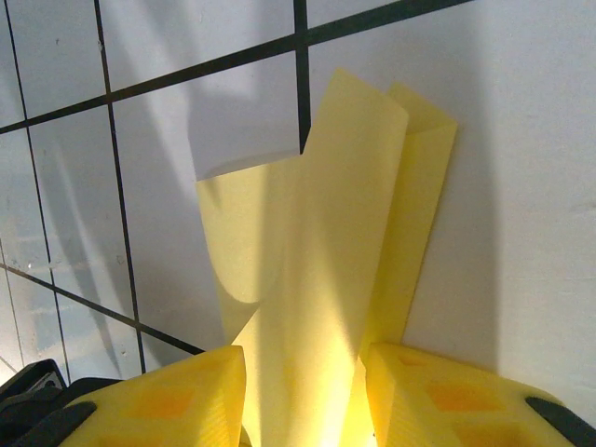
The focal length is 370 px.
Any idea how far the folded paper near (326, 242) is from the spot at (591, 277), in centimetres? -> ~5.2 centimetres.
Compute the depth of the spot at (310, 359) in camera coordinates. Use centimetres. -> ~9.9 centimetres.
Give me the depth of the folded paper near (326, 242). Use centimetres. -> ~9.0 centimetres.
What depth does the camera see the spot at (22, 58) at, in centimetres? -> ~19.9 centimetres.
